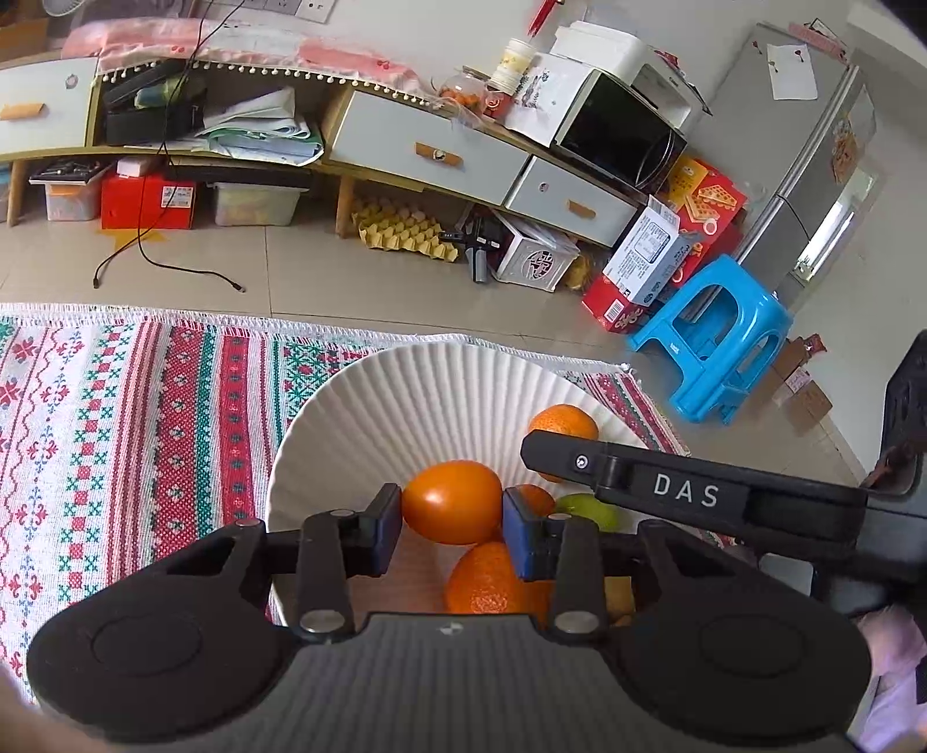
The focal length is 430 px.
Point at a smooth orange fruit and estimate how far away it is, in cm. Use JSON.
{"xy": [452, 503], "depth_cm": 14.2}
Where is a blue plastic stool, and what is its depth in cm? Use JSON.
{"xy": [722, 369], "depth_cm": 107.9}
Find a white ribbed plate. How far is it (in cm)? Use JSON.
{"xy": [407, 409], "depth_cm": 19.5}
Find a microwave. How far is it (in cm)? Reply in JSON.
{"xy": [577, 110], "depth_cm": 86.5}
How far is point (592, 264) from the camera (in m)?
1.37
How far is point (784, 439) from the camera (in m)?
1.64
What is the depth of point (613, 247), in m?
1.31
